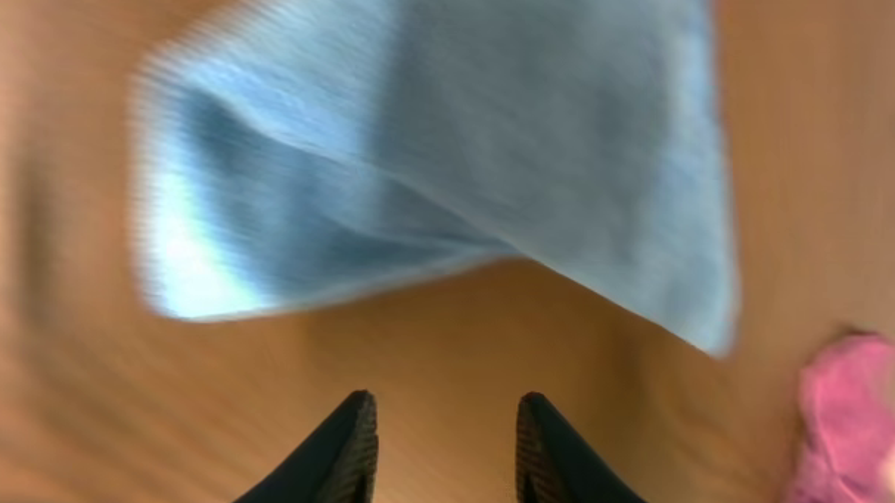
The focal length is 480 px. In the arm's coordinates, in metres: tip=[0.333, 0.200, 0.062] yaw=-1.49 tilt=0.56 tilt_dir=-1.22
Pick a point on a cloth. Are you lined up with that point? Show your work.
Cloth: at (398, 137)
Spot straight below the gripper: (331, 308)
Offset right in the image ≈ 0.022 m
Offset up in the image ≈ 0.053 m
Image right, in the arm's axes = (cos(yaw), sin(yaw)) = (cos(-1.49), sin(-1.49)) = (0.081, -0.997)
Image up, in the arm's axes = (-sin(yaw), cos(yaw)) = (0.997, 0.081)
Move = offset right · image right + offset up · image up = 0.022 · (0.081, -0.997) + 0.053 · (0.997, 0.081) = (0.055, -0.018) m
New position = tip + move = (0.333, 0.200) + (0.055, -0.018) = (0.388, 0.182) m
Distance to move = √(0.055² + (-0.018)²) = 0.058 m
Lined up (within 0.02 m)? 0.058 ≥ 0.02, so no
